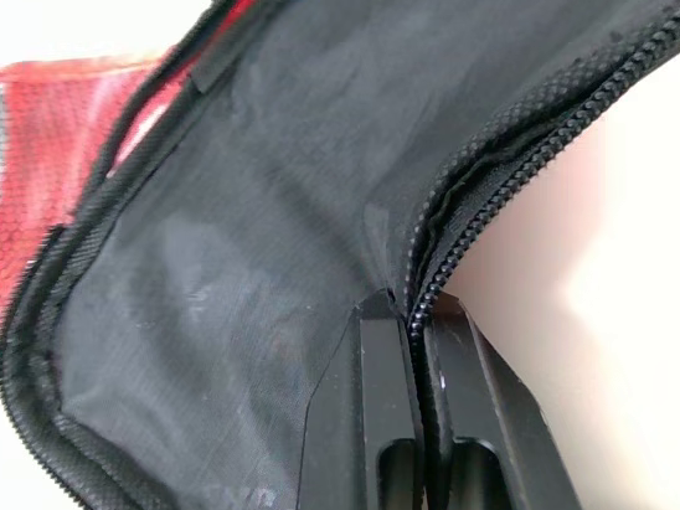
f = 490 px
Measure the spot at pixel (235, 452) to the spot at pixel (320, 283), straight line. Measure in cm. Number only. 4
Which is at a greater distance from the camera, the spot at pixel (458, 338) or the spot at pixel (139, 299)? spot at pixel (139, 299)
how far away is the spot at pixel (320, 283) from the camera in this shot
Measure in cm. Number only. 11
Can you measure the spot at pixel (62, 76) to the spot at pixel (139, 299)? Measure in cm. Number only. 10
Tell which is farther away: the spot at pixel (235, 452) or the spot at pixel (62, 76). spot at pixel (62, 76)
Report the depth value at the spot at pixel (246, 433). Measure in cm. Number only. 10
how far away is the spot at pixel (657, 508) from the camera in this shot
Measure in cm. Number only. 9
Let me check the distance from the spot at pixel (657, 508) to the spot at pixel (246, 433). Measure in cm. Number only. 8
